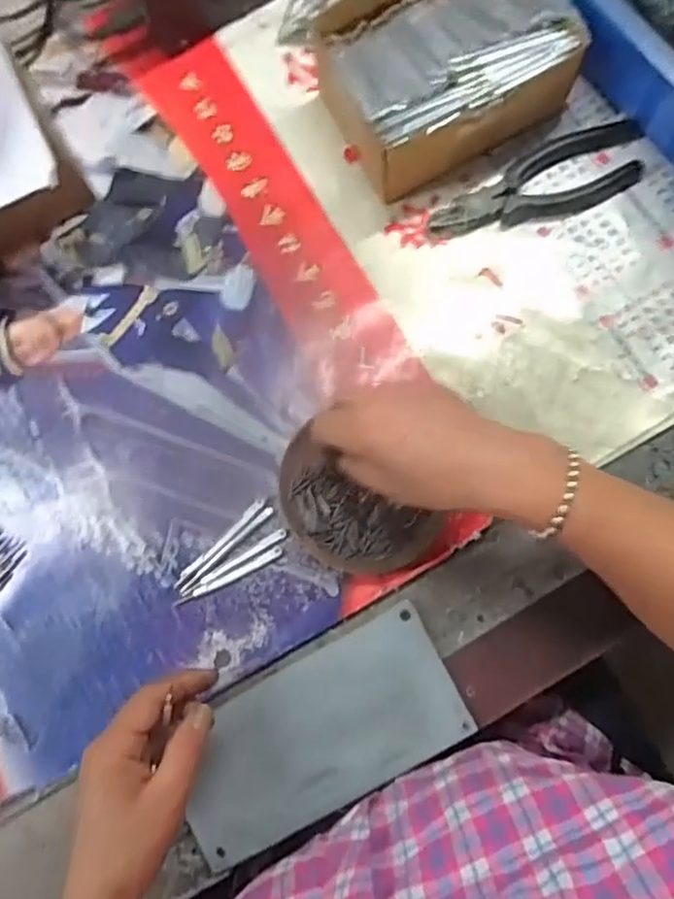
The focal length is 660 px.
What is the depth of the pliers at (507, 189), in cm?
49.3
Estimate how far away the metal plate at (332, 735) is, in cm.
44.3
